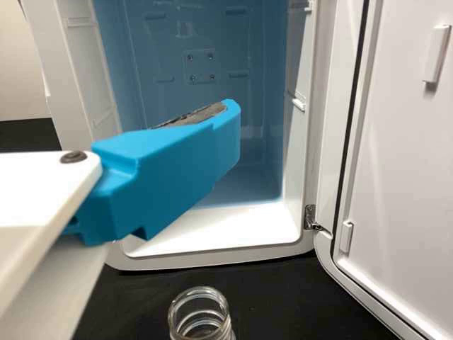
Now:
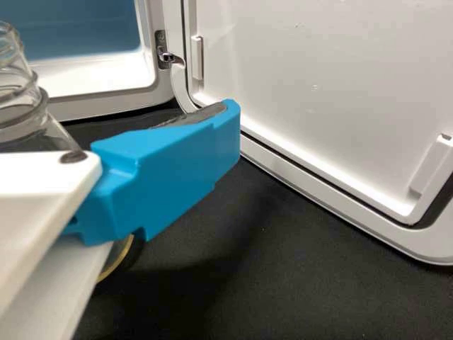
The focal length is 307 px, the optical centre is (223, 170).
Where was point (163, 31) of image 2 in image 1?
[314, 205]
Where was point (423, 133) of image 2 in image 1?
out of view
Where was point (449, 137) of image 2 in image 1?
out of view
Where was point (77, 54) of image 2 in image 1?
[231, 201]
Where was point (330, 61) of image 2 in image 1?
out of view
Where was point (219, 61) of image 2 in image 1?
[369, 246]
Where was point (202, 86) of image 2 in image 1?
[346, 256]
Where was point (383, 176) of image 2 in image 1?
out of view
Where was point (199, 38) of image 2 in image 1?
[351, 224]
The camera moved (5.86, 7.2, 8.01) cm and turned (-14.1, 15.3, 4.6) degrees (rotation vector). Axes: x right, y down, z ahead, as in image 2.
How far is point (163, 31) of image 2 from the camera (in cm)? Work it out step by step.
Same point in image 1: (314, 205)
Lens distortion: small
Without the rotation = (314, 205) rotated by (14.1, -15.3, -4.6) degrees = (229, 125)
Disparity in y = 125 − 31 = 94 px
Pixels from centre = 125 − 170 = -45 px
Depth = (focal length × move down − pixels from centre × move ahead) ÷ disparity = (307 × 7.2 − (-45) × 8.01) ÷ 94 = (2210.4 − (-360.45)) ÷ 94 = 2570.85 ÷ 94 = 27.3 cm
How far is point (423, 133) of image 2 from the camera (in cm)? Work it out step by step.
Same point in image 1: out of view, so can't triangulate
Depth by eye ≈ 15.4 cm
